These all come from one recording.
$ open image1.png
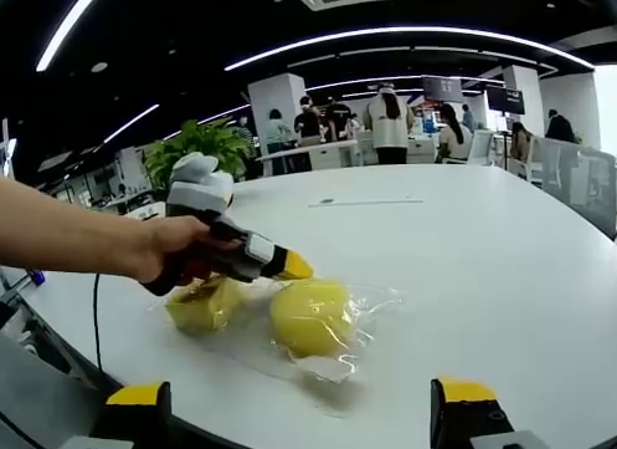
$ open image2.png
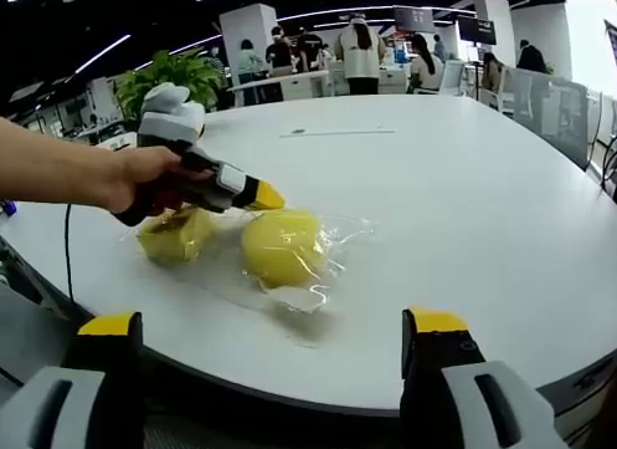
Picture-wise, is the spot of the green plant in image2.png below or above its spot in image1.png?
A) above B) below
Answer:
A
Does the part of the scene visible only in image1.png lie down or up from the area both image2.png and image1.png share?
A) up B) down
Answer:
A
